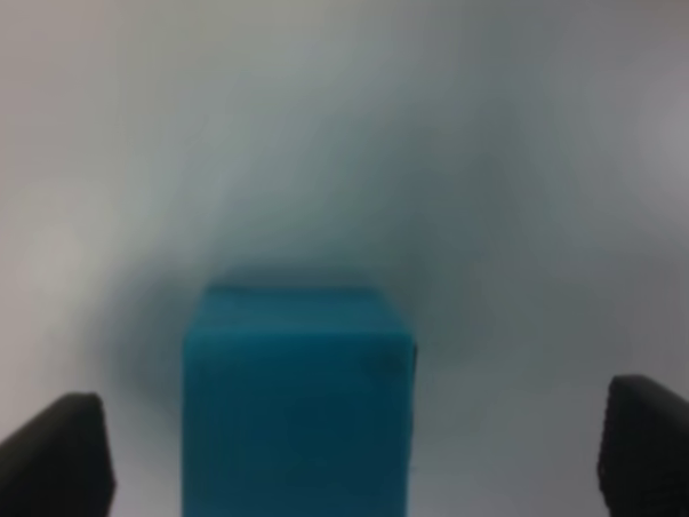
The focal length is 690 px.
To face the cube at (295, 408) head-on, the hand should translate 8 millimeters to the left and 5 millimeters up.
